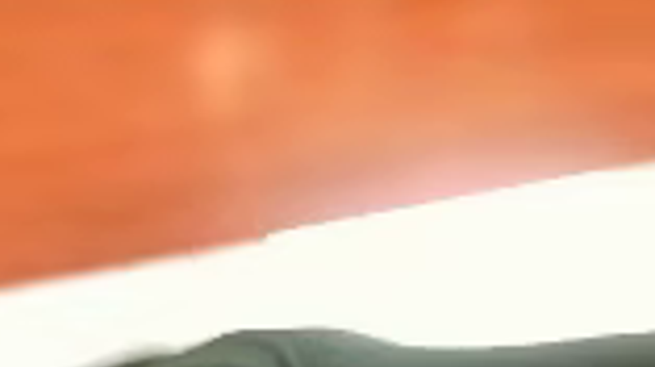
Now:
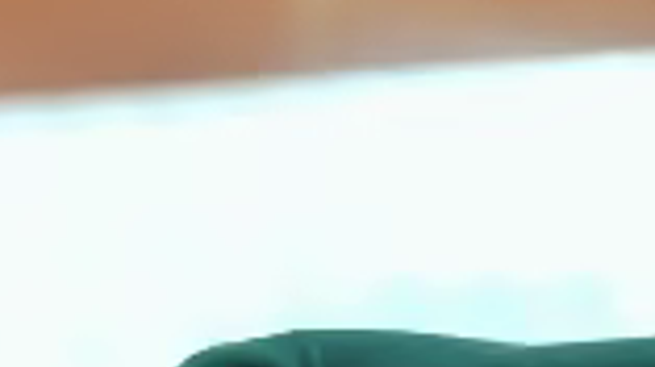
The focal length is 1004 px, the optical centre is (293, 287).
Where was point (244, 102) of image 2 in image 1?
[197, 302]
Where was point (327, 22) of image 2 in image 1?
[270, 215]
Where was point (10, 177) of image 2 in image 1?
out of view
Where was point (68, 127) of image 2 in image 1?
[24, 348]
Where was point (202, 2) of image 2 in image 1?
[146, 209]
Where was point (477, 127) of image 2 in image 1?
[429, 300]
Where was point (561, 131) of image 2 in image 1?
[510, 295]
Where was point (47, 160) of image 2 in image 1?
out of view
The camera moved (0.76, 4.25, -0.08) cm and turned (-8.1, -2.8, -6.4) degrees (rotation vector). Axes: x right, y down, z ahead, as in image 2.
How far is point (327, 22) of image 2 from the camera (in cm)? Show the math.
Same point in image 1: (270, 215)
Lens distortion: small
Corrected for the turn = (270, 215) rotated by (8.1, 2.8, 6.4) degrees = (335, 71)
Shift in y = 71 - 22 = 49 px
Pixels from centre = 71 - 287 = -216 px
Depth = (focal length × move down - pixels from centre × move ahead) / shift = (1004 × 4.25 - (-216) × (-0.08)) / 49 = (4267 - 17.28) / 49 = 4249.72 / 49 = 86.7 cm
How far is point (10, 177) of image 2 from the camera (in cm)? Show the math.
Same point in image 1: out of view, so can't triangulate
Depth ≈ 76.5 cm
